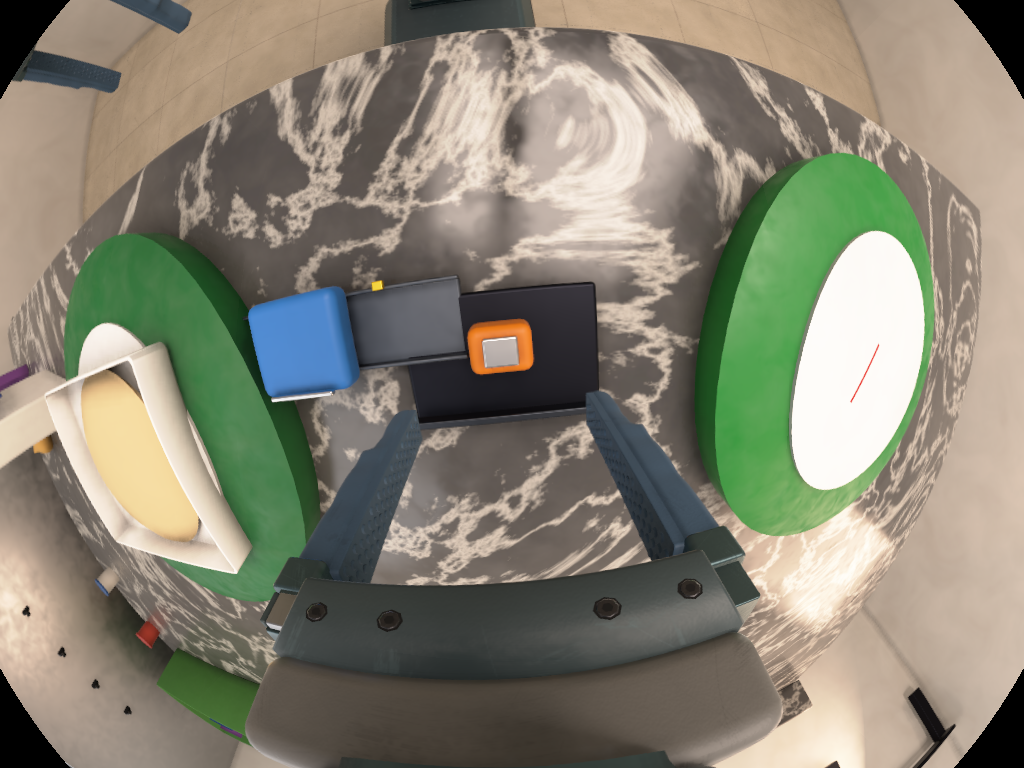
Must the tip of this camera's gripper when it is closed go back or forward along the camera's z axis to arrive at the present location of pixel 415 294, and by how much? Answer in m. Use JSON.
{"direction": "forward", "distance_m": 0.130}

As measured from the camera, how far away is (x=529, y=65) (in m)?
0.234

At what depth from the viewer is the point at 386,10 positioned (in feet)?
2.075

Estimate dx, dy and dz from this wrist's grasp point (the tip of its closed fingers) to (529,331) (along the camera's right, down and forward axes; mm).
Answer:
(19, -58, 111)

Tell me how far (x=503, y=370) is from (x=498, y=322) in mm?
40

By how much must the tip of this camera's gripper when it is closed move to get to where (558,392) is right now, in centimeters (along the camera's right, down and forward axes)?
(4.9, -0.8, 16.5)

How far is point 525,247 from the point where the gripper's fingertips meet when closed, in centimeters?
18.7

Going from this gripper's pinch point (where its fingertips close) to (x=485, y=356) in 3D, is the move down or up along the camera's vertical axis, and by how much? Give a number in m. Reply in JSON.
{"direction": "up", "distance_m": 0.037}

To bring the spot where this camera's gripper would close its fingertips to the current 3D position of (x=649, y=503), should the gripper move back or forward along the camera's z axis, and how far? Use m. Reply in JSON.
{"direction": "back", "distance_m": 0.080}

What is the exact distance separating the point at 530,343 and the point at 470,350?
4.9 cm

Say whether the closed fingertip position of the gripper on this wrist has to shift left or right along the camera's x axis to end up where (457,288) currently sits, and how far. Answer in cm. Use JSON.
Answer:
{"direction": "left", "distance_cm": 4.3}

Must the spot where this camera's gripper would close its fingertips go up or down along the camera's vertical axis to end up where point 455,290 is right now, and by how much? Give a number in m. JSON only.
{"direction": "up", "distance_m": 0.097}

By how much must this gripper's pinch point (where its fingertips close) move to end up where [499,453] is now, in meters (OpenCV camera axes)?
(-0.008, 0.056, 0.194)

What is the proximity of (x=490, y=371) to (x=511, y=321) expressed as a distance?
45 millimetres

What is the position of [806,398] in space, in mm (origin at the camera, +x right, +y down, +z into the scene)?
(313, 15, 283)

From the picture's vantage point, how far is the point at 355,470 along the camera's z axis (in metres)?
0.115

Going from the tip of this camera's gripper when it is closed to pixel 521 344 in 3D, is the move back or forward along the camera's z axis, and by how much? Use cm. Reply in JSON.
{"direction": "forward", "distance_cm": 11.1}

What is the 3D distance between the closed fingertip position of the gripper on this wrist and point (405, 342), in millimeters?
180

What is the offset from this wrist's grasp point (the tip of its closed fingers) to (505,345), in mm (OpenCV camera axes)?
(0, -46, 105)

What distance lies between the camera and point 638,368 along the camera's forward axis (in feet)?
1.100
